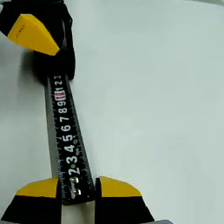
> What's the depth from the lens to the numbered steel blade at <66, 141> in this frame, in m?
0.129 meters
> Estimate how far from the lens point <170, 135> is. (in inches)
7.3 inches
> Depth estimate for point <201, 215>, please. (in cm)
13.0 centimeters
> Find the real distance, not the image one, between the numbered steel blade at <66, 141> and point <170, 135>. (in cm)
10.9 centimeters
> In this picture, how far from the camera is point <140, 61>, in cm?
26.5 centimeters
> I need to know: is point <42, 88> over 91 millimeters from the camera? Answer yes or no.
yes
